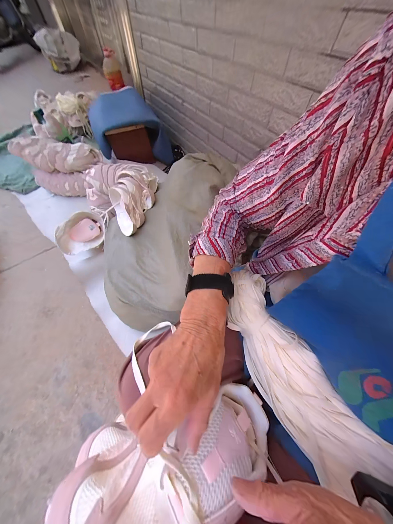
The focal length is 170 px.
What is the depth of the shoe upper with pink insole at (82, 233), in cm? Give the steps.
Edges: (55, 233), (103, 233)
Actual size ≈ 21.1 cm
Size in the image = 103 - 55 = 48 px
Depth = focal length * actual size / size in the image = 170 * 21.1 / 48 = 74.7 cm
